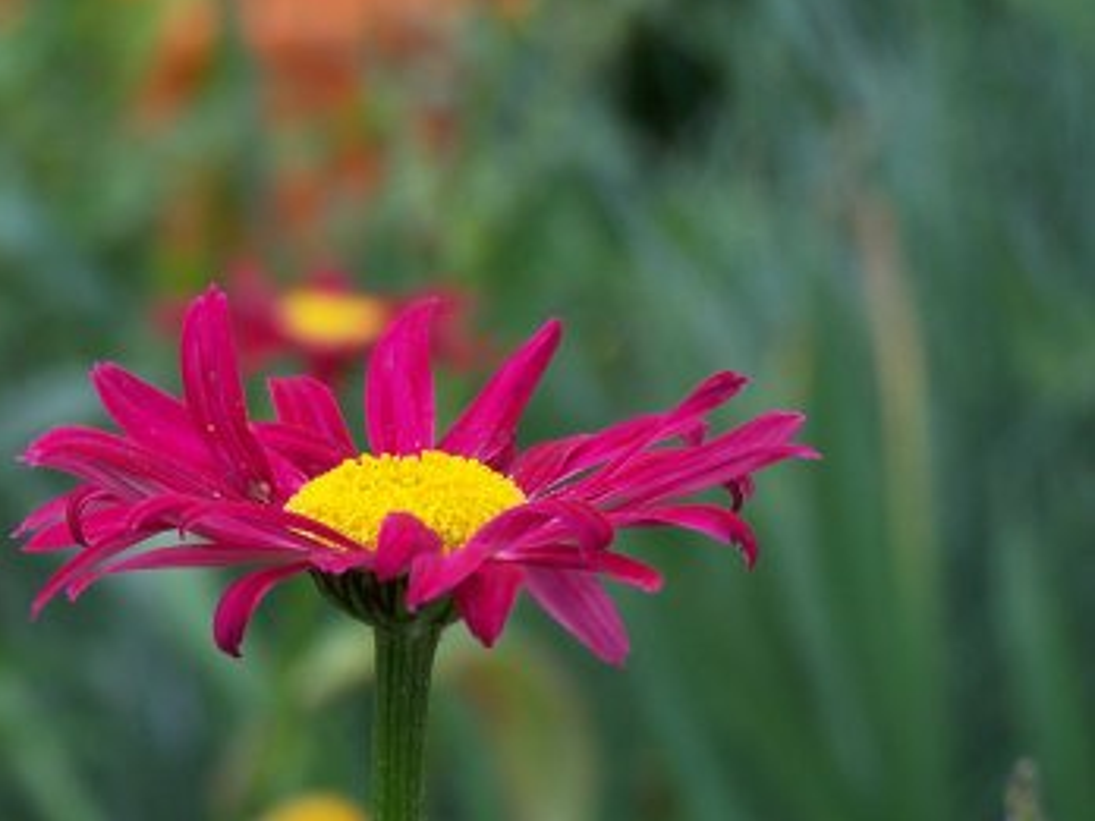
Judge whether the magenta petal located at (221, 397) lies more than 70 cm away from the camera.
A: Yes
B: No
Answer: B
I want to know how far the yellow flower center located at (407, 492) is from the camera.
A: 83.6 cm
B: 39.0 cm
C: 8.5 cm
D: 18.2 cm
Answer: B
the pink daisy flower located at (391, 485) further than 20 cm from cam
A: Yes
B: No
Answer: A
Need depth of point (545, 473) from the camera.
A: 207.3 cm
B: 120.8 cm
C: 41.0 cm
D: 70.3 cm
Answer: C
